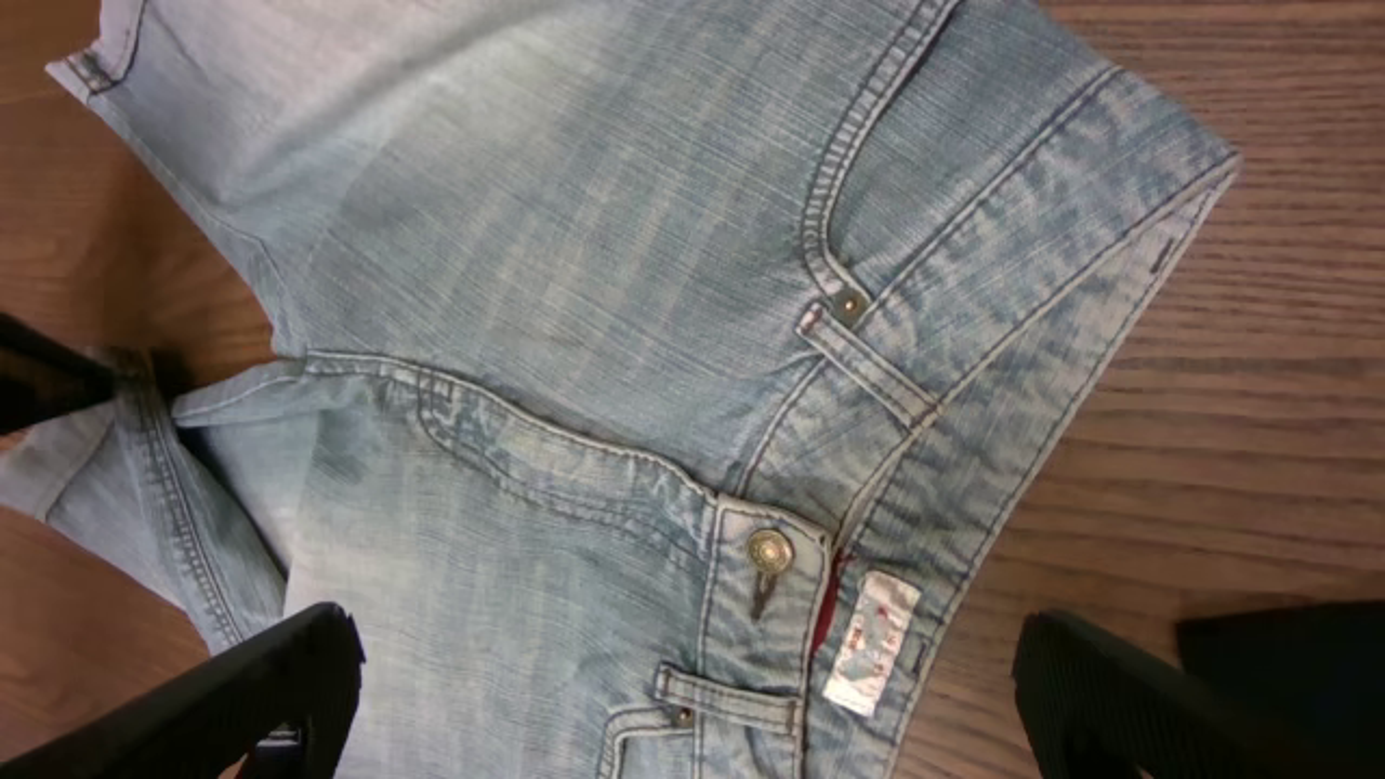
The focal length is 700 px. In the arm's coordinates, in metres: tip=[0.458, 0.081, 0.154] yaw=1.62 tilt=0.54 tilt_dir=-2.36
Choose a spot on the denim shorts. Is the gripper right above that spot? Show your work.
Denim shorts: pixel (704, 262)
Where the gripper would land: (859, 473)
Offset right in the picture ≈ -0.057 m
Offset up in the picture ≈ 0.076 m
Picture right, in the arm's axes = (cos(yaw), sin(yaw)) = (cos(1.62), sin(1.62)) = (-0.049, 0.999)
Picture up, in the arm's axes = (-sin(yaw), cos(yaw)) = (-0.999, -0.049)
Move = offset right × picture right + offset up × picture up = -0.057 × (-0.049, 0.999) + 0.076 × (-0.999, -0.049) = (-0.073, -0.061) m
New position = tip + move = (0.458, 0.081) + (-0.073, -0.061) = (0.385, 0.020) m
Length of the move = √((-0.073)² + (-0.061)²) = 0.095 m
Lined up (within 0.02 m)? 0.095 ≥ 0.02, so no
